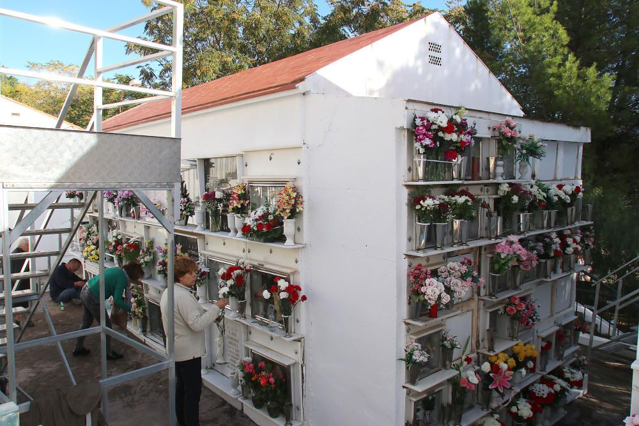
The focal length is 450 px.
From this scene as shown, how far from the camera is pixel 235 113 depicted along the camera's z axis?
20.1 ft

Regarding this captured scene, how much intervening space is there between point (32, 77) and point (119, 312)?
5328 millimetres

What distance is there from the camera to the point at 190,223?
295 inches

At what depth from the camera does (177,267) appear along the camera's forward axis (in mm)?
4883

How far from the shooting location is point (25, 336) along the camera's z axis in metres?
9.09

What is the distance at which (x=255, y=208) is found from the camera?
19.2ft

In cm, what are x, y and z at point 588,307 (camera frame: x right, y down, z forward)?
(553, 194, 926)

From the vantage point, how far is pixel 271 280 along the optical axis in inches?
219

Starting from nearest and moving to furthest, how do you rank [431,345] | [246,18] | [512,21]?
[431,345] < [512,21] < [246,18]

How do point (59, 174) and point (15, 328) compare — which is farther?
point (15, 328)

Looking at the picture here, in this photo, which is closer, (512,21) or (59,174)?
(59,174)

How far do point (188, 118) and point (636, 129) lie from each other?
9.98 meters

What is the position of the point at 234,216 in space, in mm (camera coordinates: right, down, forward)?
(-1124, 51, 5945)

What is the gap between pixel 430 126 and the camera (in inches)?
165

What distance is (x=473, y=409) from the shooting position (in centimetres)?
524

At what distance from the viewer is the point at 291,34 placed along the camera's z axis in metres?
18.8

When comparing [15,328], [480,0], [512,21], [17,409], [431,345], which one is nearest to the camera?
[17,409]

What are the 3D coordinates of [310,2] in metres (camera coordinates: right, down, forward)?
(-0.38, -9.34, 19.98)

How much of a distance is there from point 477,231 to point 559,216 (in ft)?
6.14

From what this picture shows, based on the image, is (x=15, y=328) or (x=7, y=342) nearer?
(x=7, y=342)

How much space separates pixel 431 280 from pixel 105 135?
317 cm

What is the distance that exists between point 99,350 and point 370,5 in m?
16.8

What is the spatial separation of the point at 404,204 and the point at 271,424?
325cm
